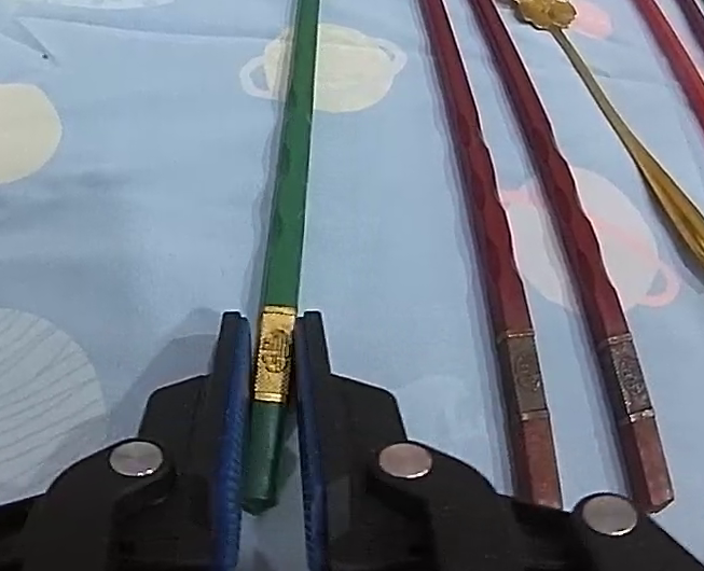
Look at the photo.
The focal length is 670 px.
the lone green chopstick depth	168 millimeters
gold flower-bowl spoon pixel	593,96
